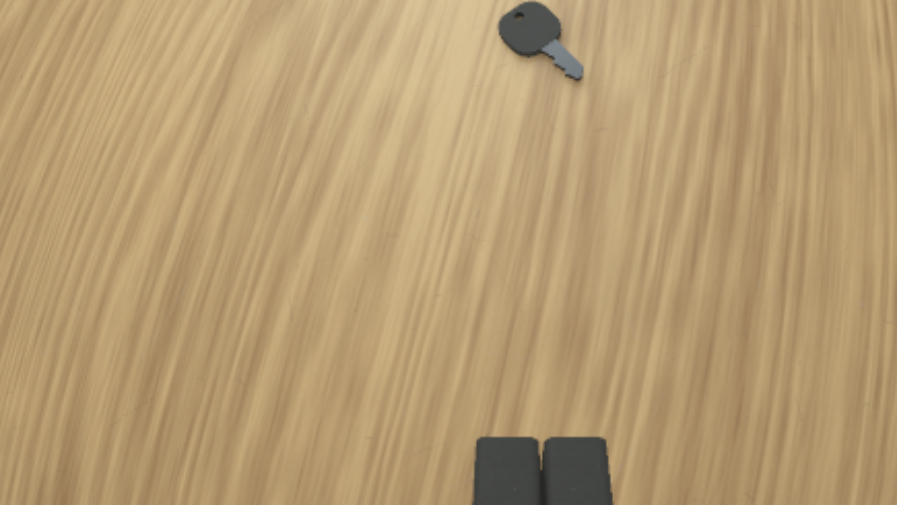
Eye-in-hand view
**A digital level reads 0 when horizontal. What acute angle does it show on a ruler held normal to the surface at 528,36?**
90 deg

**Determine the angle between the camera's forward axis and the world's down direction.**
19 deg

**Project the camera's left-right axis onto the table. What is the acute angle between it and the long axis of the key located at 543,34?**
54 deg

